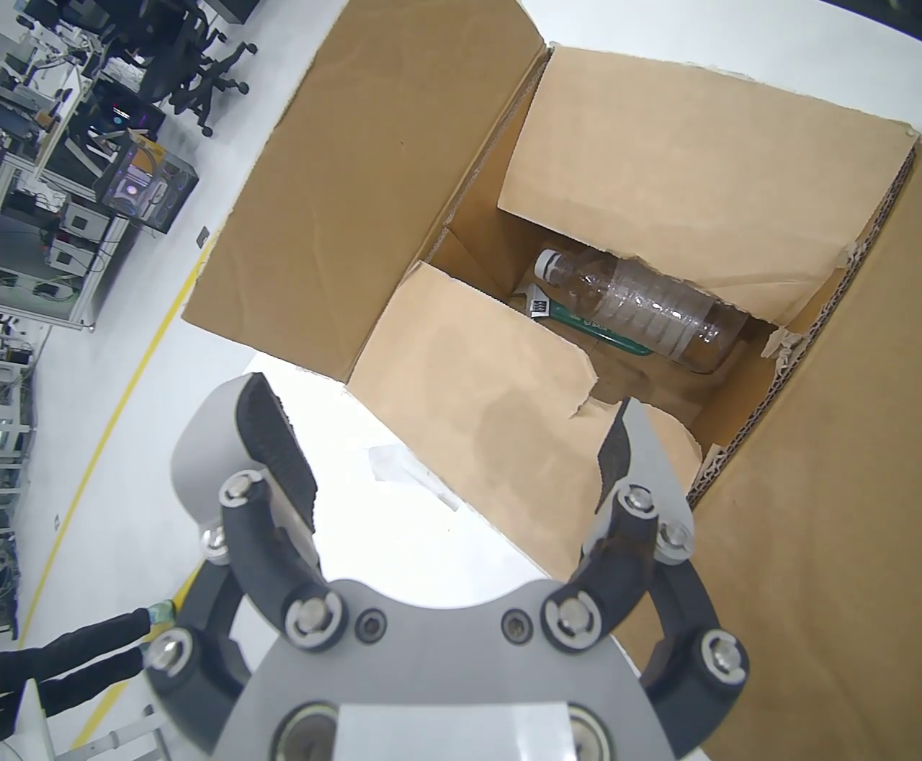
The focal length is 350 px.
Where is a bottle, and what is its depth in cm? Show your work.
Location: (654, 310)
Endpoints: (540, 255), (732, 348)
Span in the image = √((732 − 540)² + (348 − 255)²) = 213 px
Physical span ≈ 17.7 cm
Distance from the camera = focal length × physical span ÷ span in the image = 350 × 17.7 ÷ 213 = 29.1 cm
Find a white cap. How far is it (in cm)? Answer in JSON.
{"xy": [542, 268], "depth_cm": 33.3}
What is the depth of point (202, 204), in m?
2.112
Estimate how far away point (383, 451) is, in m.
0.461
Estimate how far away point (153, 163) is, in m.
2.038
